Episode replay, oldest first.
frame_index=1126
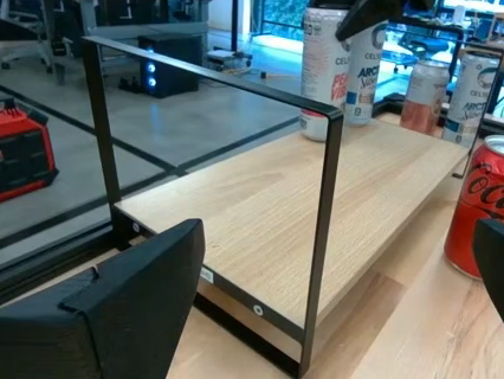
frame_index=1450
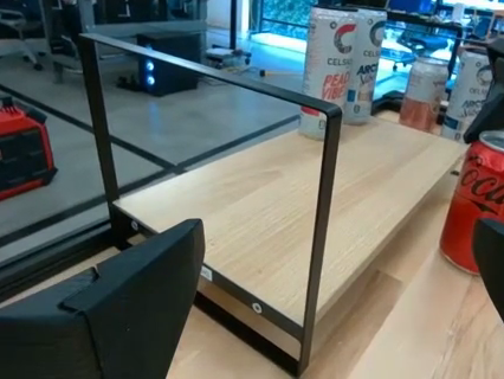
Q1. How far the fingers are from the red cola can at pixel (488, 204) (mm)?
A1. The red cola can at pixel (488, 204) is 262 millimetres away.

